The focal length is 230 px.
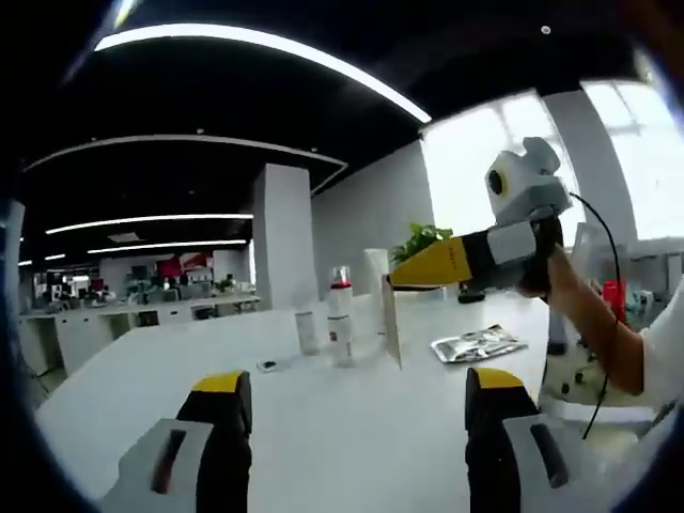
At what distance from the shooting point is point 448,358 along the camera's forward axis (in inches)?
12.14

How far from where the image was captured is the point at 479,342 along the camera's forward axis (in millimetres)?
335

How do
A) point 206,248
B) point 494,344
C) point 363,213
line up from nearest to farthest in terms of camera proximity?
1. point 494,344
2. point 363,213
3. point 206,248

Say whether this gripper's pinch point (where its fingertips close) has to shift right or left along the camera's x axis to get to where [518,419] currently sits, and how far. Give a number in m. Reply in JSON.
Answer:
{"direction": "right", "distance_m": 0.061}

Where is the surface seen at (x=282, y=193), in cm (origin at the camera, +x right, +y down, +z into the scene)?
(-97.3, -103.8, 289.8)

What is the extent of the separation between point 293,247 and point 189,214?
2.89 m

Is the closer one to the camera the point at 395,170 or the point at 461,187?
the point at 461,187

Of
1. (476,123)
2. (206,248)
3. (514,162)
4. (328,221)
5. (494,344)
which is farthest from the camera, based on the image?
(206,248)

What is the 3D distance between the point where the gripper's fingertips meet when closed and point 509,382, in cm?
8.8

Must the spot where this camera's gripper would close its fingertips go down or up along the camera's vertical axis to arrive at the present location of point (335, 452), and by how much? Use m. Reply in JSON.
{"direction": "down", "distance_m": 0.108}

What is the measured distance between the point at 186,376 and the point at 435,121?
9.950 ft

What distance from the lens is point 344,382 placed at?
292mm

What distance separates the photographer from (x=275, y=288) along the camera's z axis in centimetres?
276.1

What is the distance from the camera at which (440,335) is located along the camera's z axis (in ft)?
1.46

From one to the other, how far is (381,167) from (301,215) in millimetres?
1310

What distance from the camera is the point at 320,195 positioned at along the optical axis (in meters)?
4.21

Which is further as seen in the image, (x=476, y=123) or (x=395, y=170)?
(x=395, y=170)

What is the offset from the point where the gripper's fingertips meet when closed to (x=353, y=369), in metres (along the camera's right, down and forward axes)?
(0.003, 0.108, 0.211)

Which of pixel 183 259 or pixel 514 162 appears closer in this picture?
pixel 514 162

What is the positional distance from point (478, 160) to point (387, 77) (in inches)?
49.59

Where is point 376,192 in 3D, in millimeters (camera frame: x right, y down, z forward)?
(332, -1079, 3066)

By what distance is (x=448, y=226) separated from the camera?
7.489 ft

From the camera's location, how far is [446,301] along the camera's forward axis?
833 mm

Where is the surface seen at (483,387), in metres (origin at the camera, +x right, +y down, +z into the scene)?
(0.058, 0.052, 0.078)

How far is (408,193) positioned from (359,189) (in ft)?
3.15

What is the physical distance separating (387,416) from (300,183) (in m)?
3.30

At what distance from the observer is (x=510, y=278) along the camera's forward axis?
0.13 m
